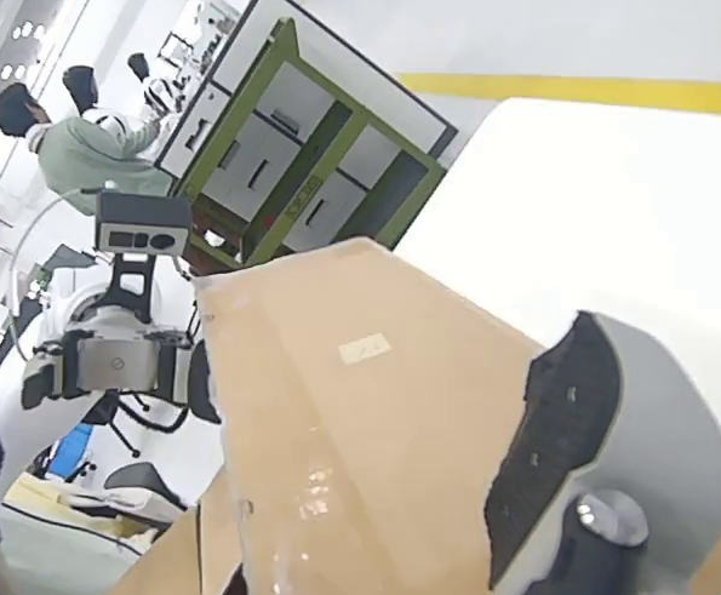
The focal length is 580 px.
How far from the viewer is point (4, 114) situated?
2.33 metres

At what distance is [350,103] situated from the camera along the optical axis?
1.58 m

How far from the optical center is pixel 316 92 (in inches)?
68.21

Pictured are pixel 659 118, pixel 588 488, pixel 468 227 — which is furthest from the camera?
pixel 468 227

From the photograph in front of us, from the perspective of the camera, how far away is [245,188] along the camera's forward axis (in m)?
1.91

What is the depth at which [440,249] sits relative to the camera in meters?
0.66

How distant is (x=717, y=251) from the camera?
0.38 meters

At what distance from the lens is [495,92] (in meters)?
1.95

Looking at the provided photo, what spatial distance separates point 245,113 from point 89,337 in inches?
53.62

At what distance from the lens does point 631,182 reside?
0.48 meters

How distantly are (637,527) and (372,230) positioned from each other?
5.754 feet

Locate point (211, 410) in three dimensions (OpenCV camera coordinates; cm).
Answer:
(-10.2, 7.7, 37.7)

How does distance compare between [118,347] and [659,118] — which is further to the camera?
[659,118]

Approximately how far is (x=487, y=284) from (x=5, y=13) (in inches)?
273.83

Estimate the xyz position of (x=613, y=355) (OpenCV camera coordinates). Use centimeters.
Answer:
(3.7, 0.9, 9.1)

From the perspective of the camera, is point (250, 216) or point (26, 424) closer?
point (26, 424)

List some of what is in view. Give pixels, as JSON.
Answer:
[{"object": "cardboard", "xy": [312, 434]}]

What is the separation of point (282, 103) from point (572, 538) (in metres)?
1.81
